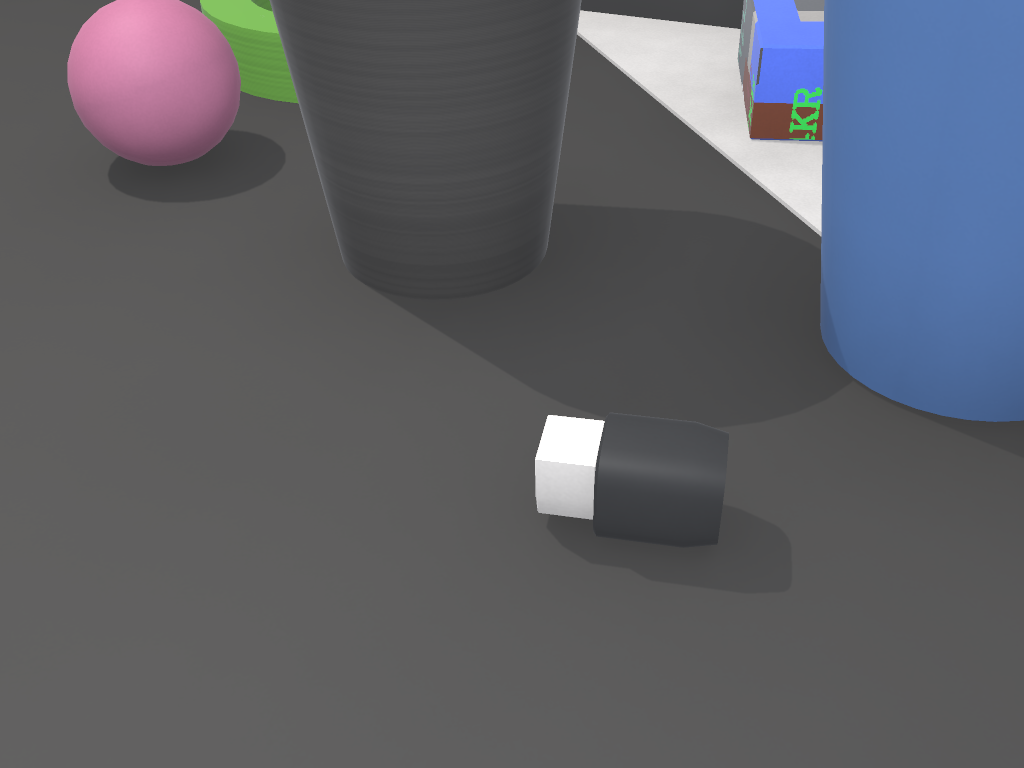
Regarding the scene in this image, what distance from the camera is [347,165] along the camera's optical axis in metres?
0.25

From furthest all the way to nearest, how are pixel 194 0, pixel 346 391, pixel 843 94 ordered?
pixel 194 0, pixel 346 391, pixel 843 94

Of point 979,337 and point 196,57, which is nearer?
point 979,337

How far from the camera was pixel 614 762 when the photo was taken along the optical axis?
16.2 centimetres

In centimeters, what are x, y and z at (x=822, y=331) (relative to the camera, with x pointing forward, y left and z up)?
(24.7, -7.1, 1.2)

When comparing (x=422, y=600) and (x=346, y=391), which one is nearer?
(x=422, y=600)

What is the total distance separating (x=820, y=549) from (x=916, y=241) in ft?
0.20

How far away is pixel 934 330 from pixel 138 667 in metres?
0.16

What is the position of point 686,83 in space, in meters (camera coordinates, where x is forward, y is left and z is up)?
(0.375, -0.061, 0.105)

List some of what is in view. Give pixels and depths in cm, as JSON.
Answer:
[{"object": "plug", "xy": [635, 477], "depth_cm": 18.7}]

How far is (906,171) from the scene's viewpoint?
19.5 centimetres

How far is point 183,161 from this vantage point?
1.067 ft

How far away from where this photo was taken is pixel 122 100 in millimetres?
301

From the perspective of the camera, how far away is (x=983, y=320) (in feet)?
0.67

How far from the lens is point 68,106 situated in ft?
1.23

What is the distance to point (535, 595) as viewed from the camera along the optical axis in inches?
7.43

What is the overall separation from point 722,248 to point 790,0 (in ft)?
0.38

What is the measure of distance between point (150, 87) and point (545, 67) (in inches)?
4.96
